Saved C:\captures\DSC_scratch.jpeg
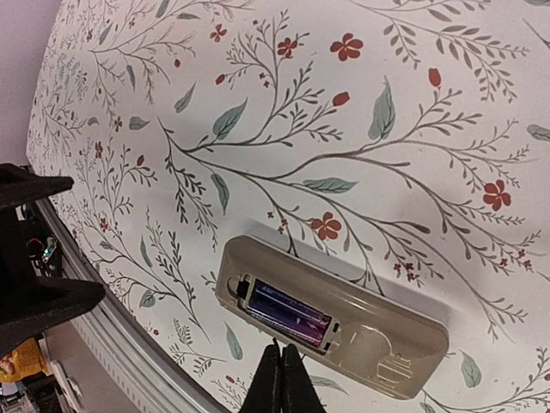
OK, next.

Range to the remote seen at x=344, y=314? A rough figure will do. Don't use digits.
five inches
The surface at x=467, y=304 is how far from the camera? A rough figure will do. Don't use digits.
five inches
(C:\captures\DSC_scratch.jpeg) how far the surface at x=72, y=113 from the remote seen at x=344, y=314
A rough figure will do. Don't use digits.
fifteen inches
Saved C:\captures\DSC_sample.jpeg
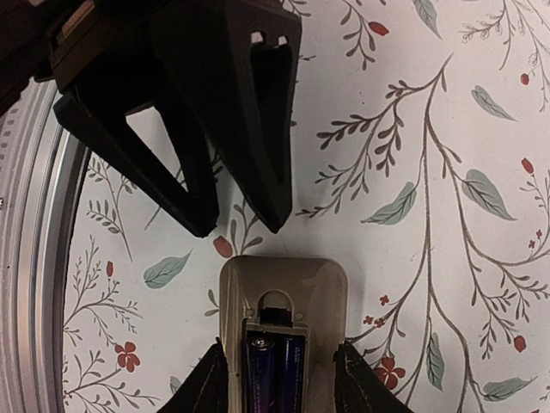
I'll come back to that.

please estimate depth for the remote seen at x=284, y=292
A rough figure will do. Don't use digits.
four inches
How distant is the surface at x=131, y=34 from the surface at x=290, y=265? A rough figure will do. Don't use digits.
three inches
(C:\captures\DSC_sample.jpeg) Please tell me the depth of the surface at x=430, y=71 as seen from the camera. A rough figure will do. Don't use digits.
five inches
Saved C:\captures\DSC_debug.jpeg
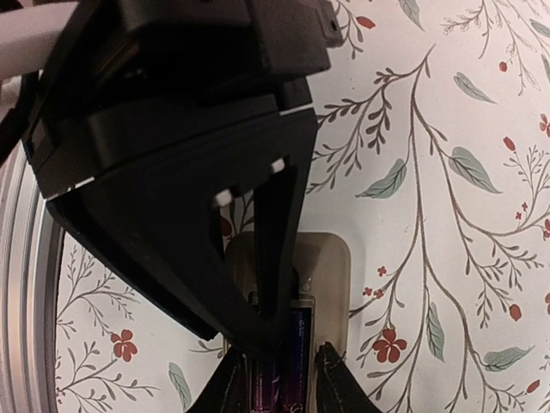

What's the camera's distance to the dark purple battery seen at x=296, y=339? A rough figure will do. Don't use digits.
four inches
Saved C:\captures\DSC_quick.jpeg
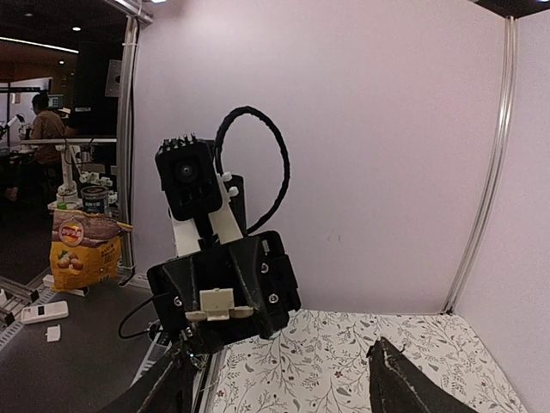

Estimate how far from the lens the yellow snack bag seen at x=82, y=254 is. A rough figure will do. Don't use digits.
twenty-three inches
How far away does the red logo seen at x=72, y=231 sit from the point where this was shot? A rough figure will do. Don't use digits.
twenty-three inches
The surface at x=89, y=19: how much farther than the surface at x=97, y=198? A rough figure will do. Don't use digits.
eighty-three inches
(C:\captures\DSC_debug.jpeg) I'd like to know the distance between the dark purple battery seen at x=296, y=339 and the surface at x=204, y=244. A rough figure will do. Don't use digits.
two inches
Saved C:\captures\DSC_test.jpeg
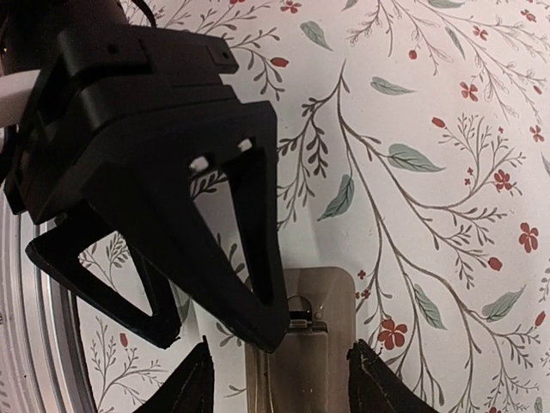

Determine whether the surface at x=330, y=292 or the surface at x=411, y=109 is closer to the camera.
the surface at x=330, y=292
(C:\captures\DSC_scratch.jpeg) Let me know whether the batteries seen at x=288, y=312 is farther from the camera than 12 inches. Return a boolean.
false
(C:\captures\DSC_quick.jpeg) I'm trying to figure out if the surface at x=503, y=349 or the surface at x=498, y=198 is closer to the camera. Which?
the surface at x=503, y=349
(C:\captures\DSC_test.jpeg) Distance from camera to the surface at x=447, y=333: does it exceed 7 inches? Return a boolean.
false
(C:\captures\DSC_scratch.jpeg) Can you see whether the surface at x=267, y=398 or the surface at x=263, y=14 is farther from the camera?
the surface at x=263, y=14
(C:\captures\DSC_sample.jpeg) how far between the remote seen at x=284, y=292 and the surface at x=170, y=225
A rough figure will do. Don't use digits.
three inches
